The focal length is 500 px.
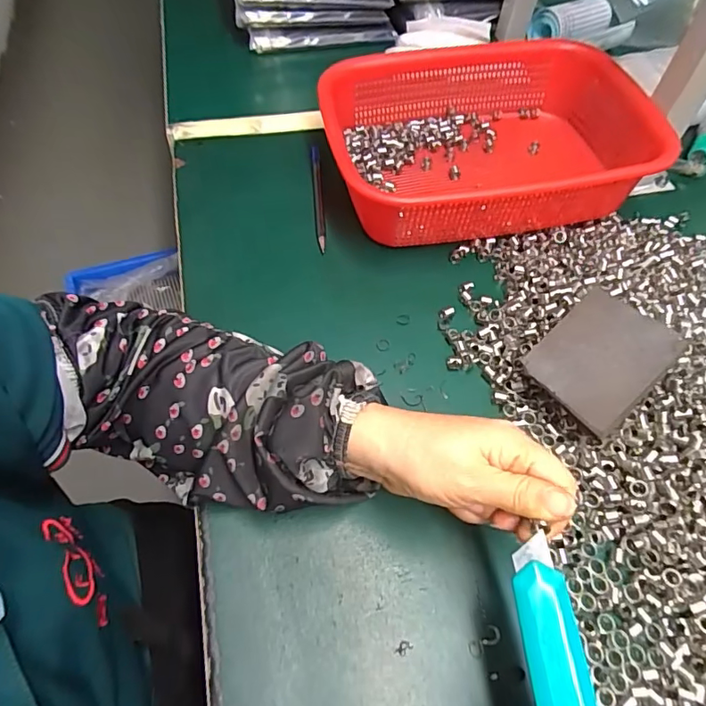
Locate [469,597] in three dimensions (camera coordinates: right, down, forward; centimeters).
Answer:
(6.9, 14.5, 29.7)

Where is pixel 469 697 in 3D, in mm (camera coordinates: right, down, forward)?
(62, 184, 269)

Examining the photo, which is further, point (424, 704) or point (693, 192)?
point (693, 192)

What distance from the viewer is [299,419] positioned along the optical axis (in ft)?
0.873

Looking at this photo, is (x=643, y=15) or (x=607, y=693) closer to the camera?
(x=607, y=693)

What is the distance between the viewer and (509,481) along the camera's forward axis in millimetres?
250

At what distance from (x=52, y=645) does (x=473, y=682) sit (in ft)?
0.696

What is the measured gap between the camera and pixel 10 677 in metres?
0.193

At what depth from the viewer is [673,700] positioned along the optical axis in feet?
0.882

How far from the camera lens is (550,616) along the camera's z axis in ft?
0.759

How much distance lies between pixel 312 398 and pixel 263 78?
57.5cm

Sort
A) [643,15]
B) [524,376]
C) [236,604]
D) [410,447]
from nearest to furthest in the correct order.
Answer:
[410,447], [236,604], [524,376], [643,15]

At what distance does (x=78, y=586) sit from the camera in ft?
0.826

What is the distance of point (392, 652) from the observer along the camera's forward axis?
279mm

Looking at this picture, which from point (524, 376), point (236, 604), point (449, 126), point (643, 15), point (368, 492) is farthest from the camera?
point (643, 15)

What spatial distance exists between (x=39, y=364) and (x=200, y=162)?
31.0 cm

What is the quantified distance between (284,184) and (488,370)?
0.268 meters

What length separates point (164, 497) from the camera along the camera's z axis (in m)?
0.547

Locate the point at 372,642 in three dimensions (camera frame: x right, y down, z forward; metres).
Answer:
(0.011, 0.162, 0.281)

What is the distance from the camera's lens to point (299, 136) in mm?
537

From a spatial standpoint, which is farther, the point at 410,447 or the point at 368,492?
the point at 368,492

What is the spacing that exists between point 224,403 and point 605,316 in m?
0.257

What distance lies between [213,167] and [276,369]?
30.1 centimetres
